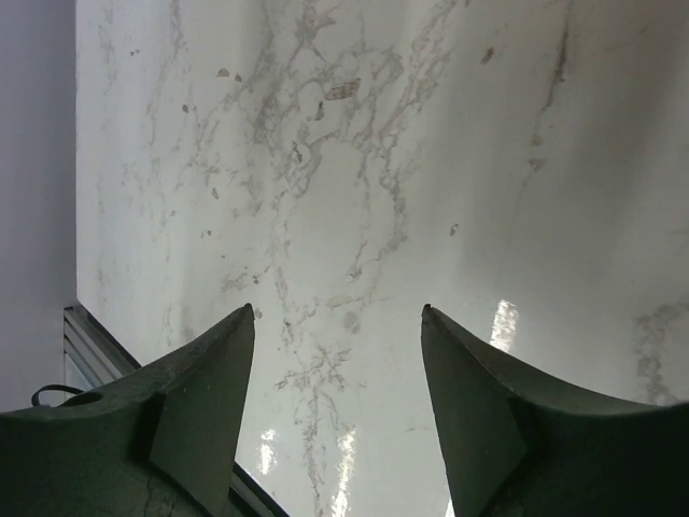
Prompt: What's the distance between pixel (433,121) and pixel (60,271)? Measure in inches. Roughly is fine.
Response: 25

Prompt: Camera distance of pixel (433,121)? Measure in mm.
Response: 205

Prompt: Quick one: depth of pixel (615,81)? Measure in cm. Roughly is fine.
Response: 15

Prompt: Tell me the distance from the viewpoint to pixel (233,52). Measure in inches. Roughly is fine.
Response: 12

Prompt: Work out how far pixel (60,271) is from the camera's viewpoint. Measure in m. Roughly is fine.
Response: 0.63

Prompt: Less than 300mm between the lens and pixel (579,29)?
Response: Yes.

